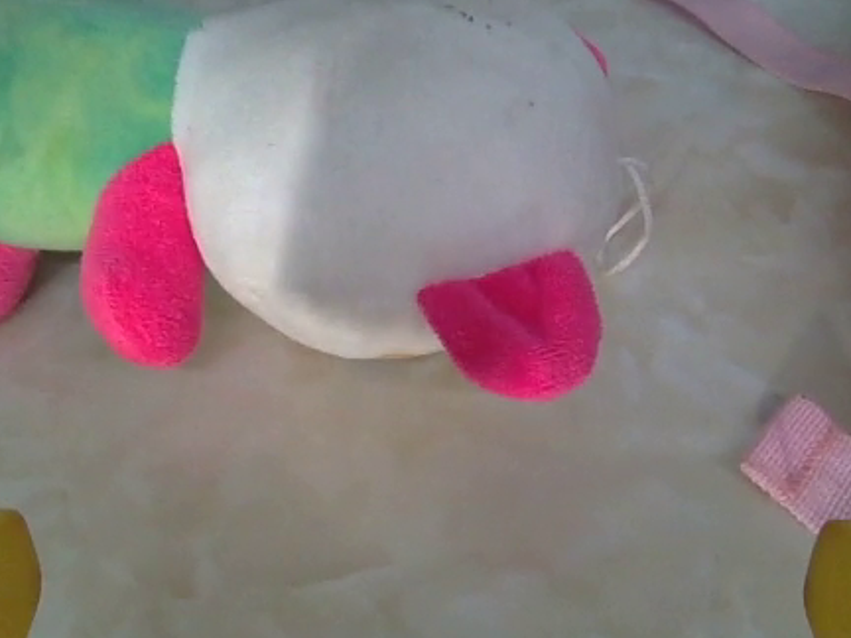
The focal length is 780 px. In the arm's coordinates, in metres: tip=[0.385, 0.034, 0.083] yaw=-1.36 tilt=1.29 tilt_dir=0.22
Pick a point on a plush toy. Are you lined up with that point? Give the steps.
Plush toy: pixel (268, 180)
Where the gripper would land, going straight down: below the picture
Error right in the picture ≈ -0.032 m
Error up in the picture ≈ 0.086 m
Picture right, in the arm's axes = (cos(yaw), sin(yaw)) = (cos(-1.36), sin(-1.36)) = (0.209, -0.978)
Picture up, in the arm's axes = (-sin(yaw), cos(yaw)) = (0.978, 0.209)
Move = error right × picture right + error up × picture up = -0.032 × (0.209, -0.978) + 0.086 × (0.978, 0.209) = (0.077, 0.049) m
New position = tip + move = (0.385, 0.034) + (0.077, 0.049) = (0.462, 0.083) m
Distance to move = √(0.077² + 0.049²) = 0.091 m
Lined up (within 0.02 m)? 0.091 ≥ 0.02, so no
